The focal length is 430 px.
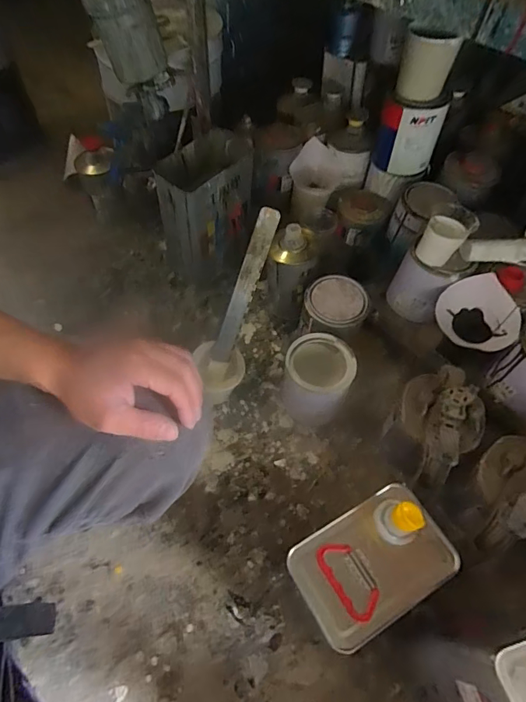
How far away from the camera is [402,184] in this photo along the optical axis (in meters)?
0.844

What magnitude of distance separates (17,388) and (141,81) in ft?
1.709

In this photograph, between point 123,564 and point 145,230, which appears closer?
point 123,564

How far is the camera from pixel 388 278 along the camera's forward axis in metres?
0.847

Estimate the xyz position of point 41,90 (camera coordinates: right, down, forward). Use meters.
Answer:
(-0.745, -0.873, 1.323)

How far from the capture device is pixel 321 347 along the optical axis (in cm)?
74.7

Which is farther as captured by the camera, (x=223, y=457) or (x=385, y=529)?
(x=223, y=457)

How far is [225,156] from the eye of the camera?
831 mm

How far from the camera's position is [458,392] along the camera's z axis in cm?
60.0

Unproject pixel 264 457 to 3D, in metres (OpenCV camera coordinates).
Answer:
(-0.001, 0.175, 0.724)

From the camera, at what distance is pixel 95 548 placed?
0.642m

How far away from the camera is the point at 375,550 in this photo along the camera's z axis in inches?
20.83

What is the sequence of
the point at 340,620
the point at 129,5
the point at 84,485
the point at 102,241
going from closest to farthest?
the point at 84,485 → the point at 340,620 → the point at 129,5 → the point at 102,241

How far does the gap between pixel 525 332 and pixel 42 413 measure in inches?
26.05

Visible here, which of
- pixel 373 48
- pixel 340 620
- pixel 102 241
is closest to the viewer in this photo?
pixel 340 620

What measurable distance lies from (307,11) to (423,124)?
529mm

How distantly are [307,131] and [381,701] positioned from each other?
0.927m

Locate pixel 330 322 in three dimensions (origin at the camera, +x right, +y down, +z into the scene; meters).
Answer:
(0.108, -0.049, 0.721)

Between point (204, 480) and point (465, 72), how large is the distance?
34.90 inches

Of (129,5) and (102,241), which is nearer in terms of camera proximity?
(129,5)

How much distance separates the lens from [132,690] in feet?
1.850

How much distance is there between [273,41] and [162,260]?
2.184 feet

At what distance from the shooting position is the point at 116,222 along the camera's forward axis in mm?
976
